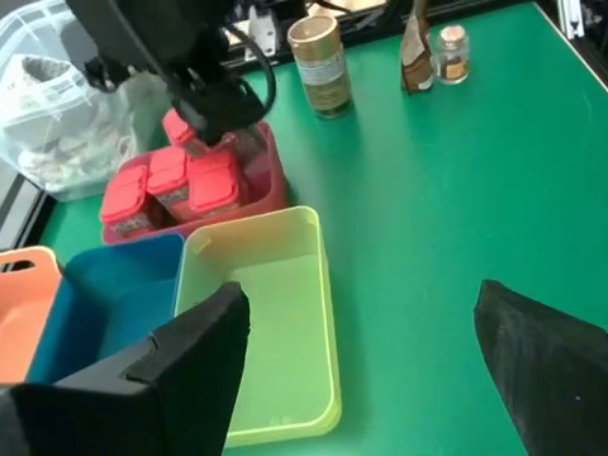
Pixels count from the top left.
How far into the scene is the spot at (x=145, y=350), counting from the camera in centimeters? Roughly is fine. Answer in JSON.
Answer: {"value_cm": 7}
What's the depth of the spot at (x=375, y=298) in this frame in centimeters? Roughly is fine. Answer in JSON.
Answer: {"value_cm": 40}
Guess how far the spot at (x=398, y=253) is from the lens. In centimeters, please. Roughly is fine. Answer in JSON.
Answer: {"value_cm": 42}
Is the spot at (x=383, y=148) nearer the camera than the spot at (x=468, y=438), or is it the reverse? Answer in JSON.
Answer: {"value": "spot at (x=468, y=438)"}
